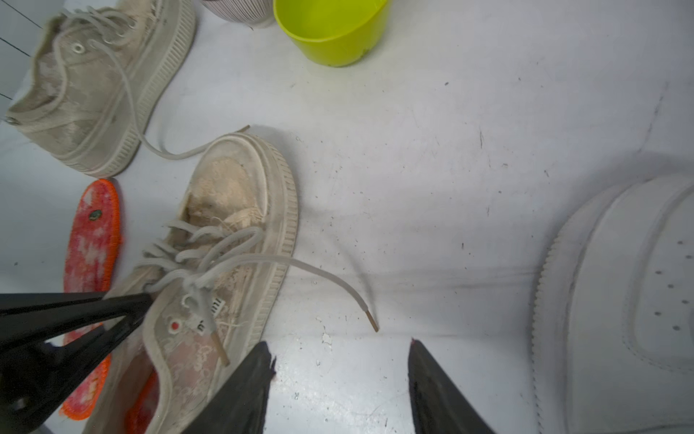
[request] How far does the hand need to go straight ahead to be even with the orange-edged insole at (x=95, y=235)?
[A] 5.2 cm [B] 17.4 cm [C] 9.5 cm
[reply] [B] 17.4 cm
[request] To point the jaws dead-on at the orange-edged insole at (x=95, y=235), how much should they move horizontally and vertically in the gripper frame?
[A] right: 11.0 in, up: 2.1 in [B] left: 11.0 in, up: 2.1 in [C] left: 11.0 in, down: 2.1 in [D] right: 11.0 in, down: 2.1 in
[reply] [C] left: 11.0 in, down: 2.1 in
